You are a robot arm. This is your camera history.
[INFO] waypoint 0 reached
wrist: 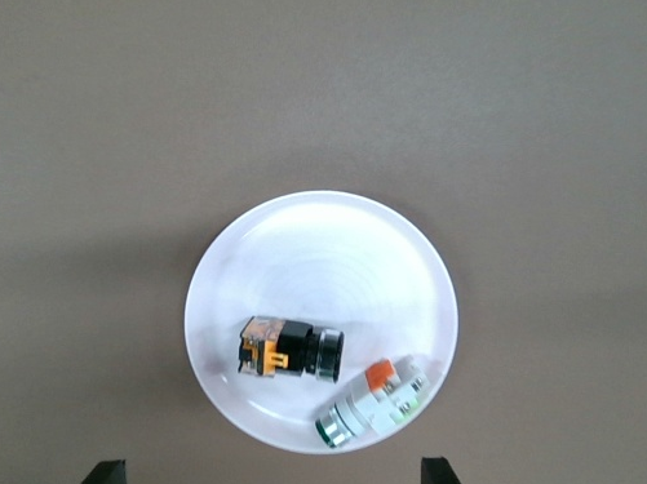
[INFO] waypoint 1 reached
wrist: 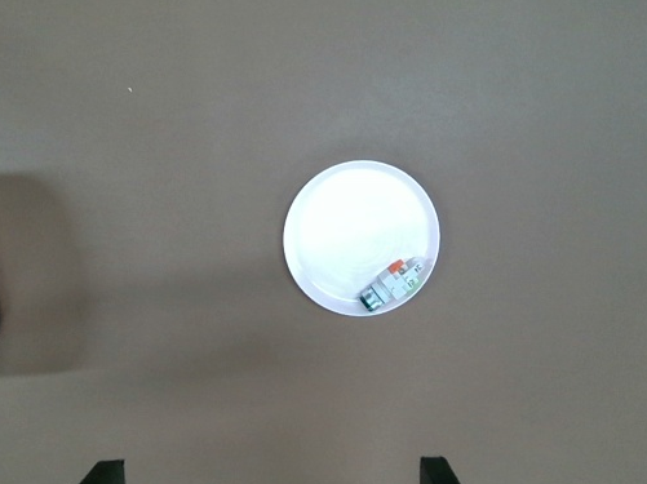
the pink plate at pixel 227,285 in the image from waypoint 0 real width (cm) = 18.5
